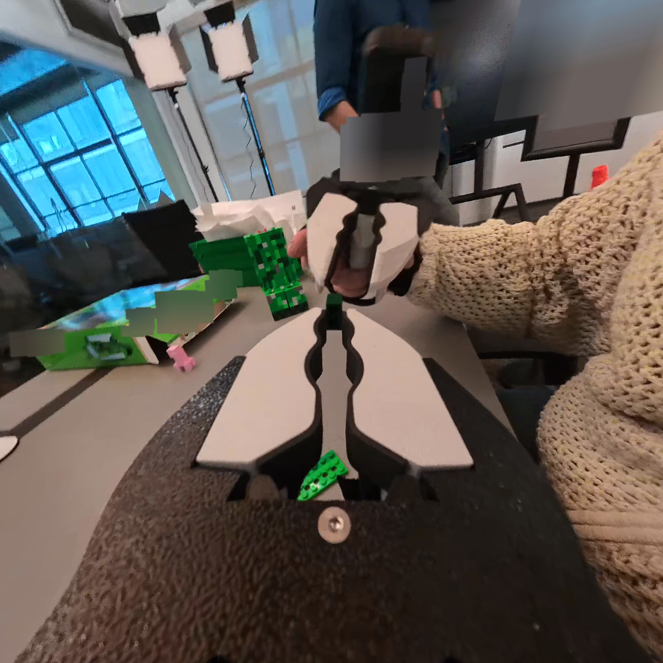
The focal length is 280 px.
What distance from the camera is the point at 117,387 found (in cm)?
41.9

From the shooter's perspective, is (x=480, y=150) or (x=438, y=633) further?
(x=480, y=150)

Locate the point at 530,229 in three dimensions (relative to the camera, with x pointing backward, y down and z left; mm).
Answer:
(-308, -113, -221)

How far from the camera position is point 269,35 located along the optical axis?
10.559 feet

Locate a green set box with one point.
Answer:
(118, 337)

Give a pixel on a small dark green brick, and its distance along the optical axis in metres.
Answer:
(333, 312), 0.136 metres

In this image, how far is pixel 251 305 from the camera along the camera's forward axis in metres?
0.606

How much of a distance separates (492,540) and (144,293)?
696 millimetres

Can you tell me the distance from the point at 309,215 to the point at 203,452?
0.160 metres

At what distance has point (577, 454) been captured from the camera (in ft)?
0.689

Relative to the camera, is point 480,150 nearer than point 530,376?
No

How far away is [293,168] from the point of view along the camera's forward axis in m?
3.892

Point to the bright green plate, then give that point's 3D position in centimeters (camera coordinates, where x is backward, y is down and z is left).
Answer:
(324, 475), at (-21.6, 11.2, 0.5)

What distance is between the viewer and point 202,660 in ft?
0.119

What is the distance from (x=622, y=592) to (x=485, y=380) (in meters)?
0.150

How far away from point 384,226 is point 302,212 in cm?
62.9

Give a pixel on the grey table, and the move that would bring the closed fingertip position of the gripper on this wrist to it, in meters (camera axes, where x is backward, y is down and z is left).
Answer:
(89,423), offset (-0.210, 0.126, 0.308)

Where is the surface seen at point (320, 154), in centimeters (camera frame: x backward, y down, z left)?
(-375.5, -239.4, 14.7)

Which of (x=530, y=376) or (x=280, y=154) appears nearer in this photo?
(x=530, y=376)

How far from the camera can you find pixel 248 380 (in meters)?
0.085

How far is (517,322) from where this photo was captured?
1.092ft
